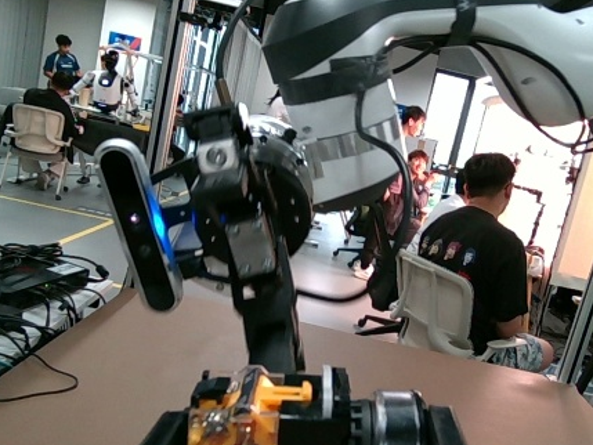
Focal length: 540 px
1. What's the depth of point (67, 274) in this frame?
about 130.0 cm
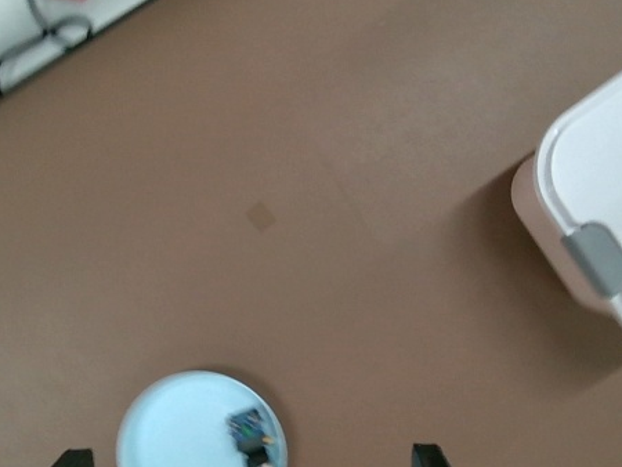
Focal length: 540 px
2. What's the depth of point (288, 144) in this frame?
about 62.5 cm
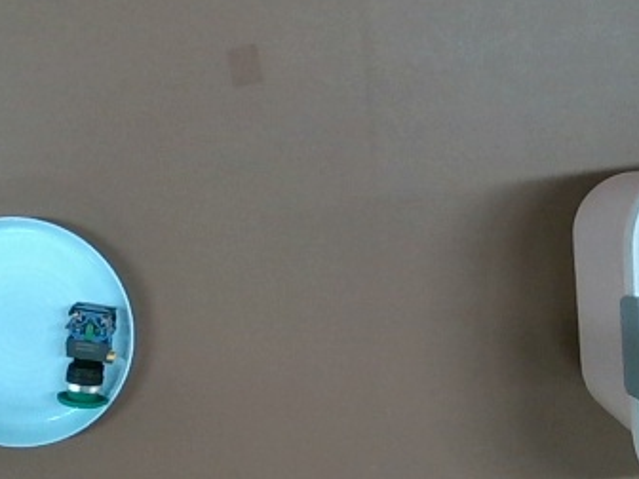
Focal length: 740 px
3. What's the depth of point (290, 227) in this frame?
about 58.9 cm
